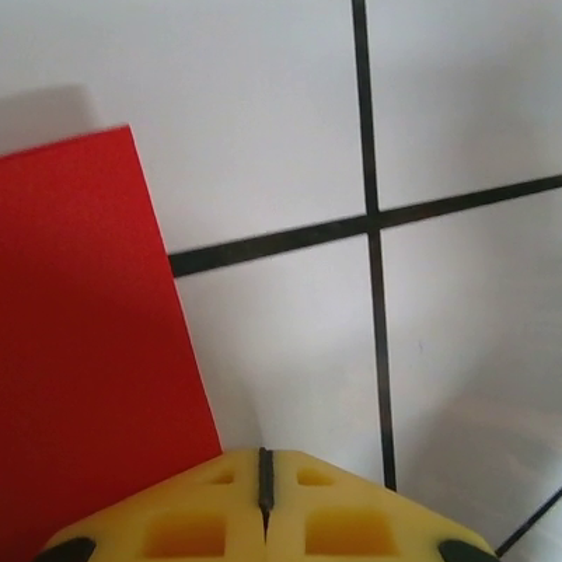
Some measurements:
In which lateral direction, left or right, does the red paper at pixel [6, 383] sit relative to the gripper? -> left
